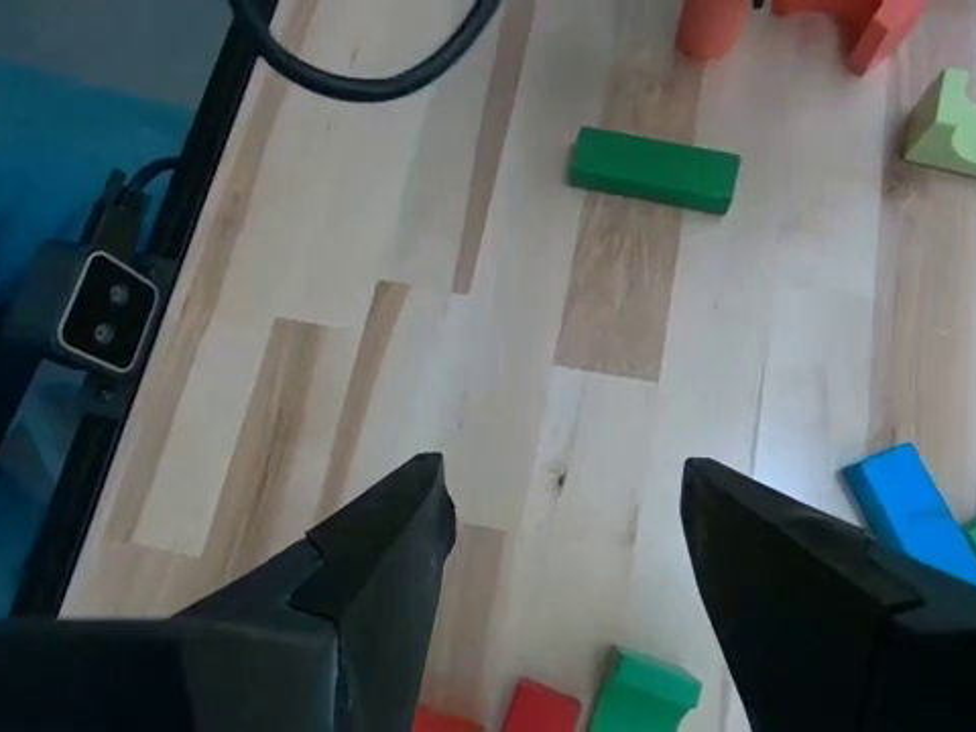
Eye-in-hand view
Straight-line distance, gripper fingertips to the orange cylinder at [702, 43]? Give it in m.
I'd put it at 0.286m.

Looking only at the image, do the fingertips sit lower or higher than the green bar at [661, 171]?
The fingertips are lower in the image.

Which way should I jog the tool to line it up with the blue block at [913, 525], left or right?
Right, as far as I can tell.

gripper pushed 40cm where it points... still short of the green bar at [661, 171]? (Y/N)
N.

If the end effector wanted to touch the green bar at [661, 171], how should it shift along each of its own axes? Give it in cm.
You'd move 5.9cm right, 3.6cm up and 21.3cm forward.

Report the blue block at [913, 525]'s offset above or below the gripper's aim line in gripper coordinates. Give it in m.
Go 0.085m down.

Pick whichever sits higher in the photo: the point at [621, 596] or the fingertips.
In the photo, the fingertips appear higher than the point at [621, 596].

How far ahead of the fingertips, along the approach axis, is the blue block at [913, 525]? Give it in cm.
11.3cm in the pointing direction.

